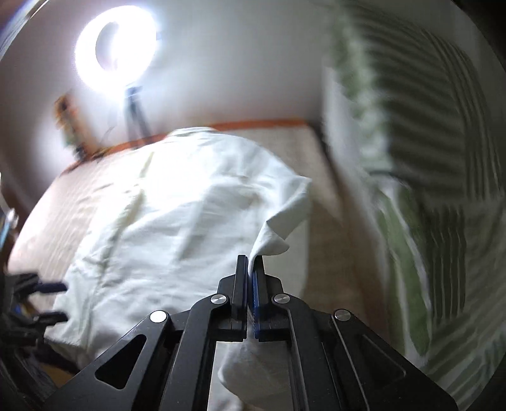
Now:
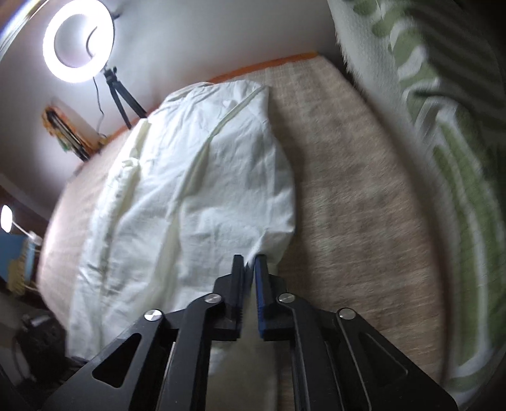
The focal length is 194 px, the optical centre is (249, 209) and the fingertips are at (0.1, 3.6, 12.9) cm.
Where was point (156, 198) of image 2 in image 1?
[162, 218]
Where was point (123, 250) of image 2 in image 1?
[126, 253]
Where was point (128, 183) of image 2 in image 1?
[136, 200]
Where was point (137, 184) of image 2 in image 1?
[142, 202]
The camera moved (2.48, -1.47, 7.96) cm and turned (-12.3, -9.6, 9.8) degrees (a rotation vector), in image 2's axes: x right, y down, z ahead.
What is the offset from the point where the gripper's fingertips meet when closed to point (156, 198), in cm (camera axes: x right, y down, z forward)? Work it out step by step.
Same point in image 1: (162, 218)
Lens distortion: small
Corrected for the turn = (162, 218) rotated by (12.3, 9.6, -9.8) degrees = (197, 188)
Shift in x = 197 - 156 = 41 px
Pixels from centre = 197 - 249 = -52 px
Depth = (focal length * move right - pixels from centre * move ahead) / shift = (194 * 2.48 - (-52) * 7.96) / 41 = (481.12 - (-413.92)) / 41 = 895.04 / 41 = 21.8 cm
Right of the camera ~ -11.4 cm
Down from the camera ~ -1.3 cm
From the fingertips = (right, down, depth) - fingertips = (-11.4, -1.3, 21.8) - (0.1, 3.6, 12.9) = (-11.5, -4.9, 8.9) cm
If I closed now, would that point be between the fingertips? no
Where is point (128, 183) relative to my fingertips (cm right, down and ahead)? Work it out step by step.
Same point in image 1: (136, 200)
Lens distortion: large, but it mostly cancels out here
Corrected for the turn = (136, 200) rotated by (12.3, 9.6, -9.8) degrees = (171, 176)
Shift in x = 171 - 128 = 43 px
Pixels from centre = 171 - 249 = -78 px
Depth = (focal length * move right - pixels from centre * move ahead) / shift = (194 * 2.48 - (-78) * 7.96) / 43 = (481.12 - (-620.88)) / 43 = 1102 / 43 = 25.6 cm
Right of the camera ~ -18.7 cm
Down from the camera ~ -3.9 cm
From the fingertips = (right, down, depth) - fingertips = (-18.7, -3.9, 25.6) - (0.1, 3.6, 12.9) = (-18.8, -7.5, 12.7) cm
If I closed now, would that point be between the fingertips? no
